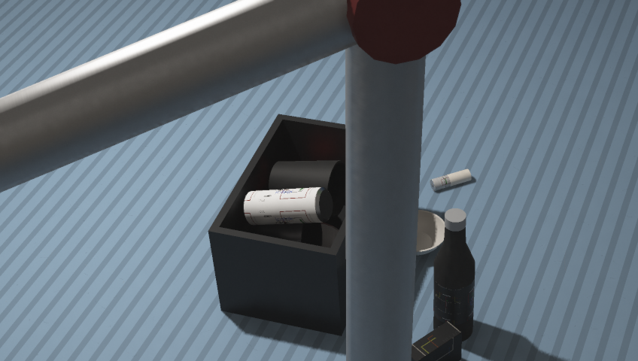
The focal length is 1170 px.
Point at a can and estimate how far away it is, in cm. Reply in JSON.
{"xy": [287, 206], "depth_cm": 176.6}
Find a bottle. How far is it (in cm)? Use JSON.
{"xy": [454, 277], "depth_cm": 167.7}
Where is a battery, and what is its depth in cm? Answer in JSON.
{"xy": [451, 180], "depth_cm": 203.2}
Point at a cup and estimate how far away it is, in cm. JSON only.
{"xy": [311, 178], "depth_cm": 182.9}
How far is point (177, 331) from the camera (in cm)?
181.9
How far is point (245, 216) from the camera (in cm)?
180.4
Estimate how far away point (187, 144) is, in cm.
218.4
